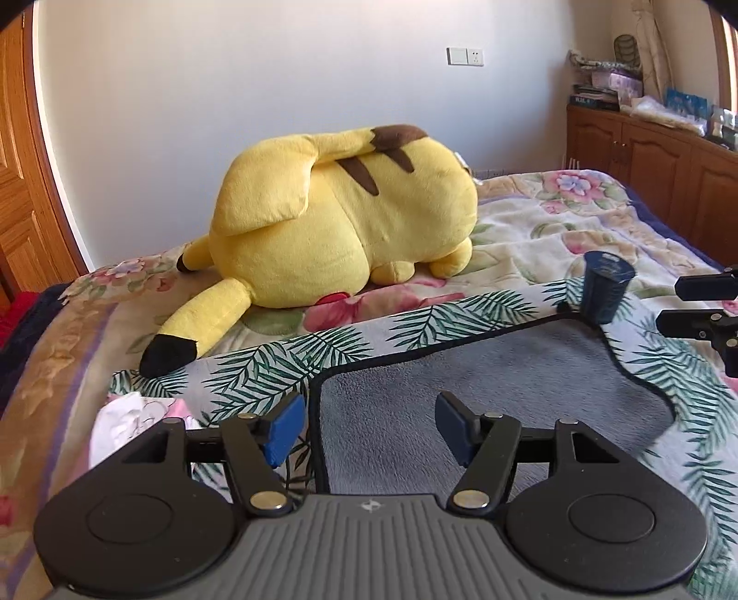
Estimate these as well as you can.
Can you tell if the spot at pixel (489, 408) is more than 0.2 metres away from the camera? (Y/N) Y
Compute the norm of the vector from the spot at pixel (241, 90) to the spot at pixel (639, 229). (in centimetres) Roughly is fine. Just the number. 137
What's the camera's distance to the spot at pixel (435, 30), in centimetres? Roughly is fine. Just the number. 102
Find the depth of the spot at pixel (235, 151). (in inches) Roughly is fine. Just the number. 46
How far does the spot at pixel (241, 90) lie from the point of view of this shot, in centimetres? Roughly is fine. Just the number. 104
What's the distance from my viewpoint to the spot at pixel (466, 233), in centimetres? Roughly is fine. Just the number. 46
